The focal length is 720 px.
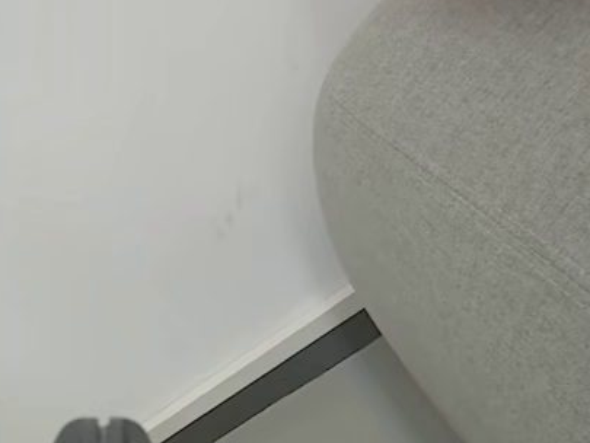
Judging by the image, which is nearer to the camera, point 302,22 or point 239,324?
point 302,22

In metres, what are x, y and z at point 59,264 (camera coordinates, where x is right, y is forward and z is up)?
(-0.200, 0.596, -0.031)

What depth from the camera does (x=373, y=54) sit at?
420mm

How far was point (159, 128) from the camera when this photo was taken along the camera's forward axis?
583mm

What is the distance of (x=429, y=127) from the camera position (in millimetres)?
353

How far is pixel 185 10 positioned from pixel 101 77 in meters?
0.076

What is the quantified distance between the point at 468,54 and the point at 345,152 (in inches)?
3.26

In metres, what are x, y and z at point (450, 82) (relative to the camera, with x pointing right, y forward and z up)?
(0.064, 0.354, 0.057)

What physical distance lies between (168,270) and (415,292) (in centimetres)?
32.6

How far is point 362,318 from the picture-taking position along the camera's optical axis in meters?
0.719

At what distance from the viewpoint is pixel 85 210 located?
1.924ft

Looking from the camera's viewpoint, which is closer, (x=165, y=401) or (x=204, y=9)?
(x=204, y=9)

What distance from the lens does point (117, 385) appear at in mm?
668

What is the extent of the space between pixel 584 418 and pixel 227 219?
1.378 feet

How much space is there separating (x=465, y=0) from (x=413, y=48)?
29 millimetres

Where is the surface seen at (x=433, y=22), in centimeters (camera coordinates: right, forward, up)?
(6.1, 39.1, 9.1)

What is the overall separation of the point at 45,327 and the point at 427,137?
1.316 ft

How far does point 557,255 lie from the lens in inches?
10.62

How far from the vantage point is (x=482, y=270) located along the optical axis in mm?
301

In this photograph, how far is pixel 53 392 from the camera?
64.5 cm
